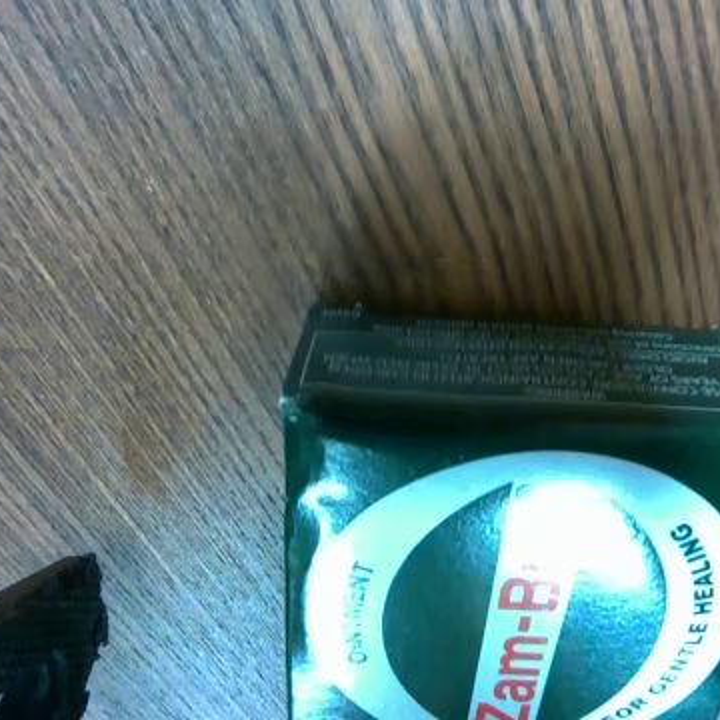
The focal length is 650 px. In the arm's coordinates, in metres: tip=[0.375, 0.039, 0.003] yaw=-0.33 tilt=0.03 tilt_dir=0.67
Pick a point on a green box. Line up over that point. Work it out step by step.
Green box: at (553, 473)
Going straight down, the gripper lands at: (413, 591)
Error right in the image ≈ 0.015 m
Error up in the image ≈ 0.030 m
Image right, in the arm's axes = (cos(yaw), sin(yaw)) = (cos(-0.33), sin(-0.33)) = (0.946, -0.324)
Image up, in the arm's axes = (-sin(yaw), cos(yaw)) = (0.324, 0.946)
Move = error right * image right + error up * image up = 0.015 * (0.946, -0.324) + 0.030 * (0.324, 0.946) = (0.024, 0.024) m
New position = tip + move = (0.375, 0.039) + (0.024, 0.024) = (0.399, 0.063) m
Length of the move = sqrt(0.024^2 + 0.024^2) = 0.034 m
Lined up before the move (within 0.02 m)? 0.034 >= 0.02, so no
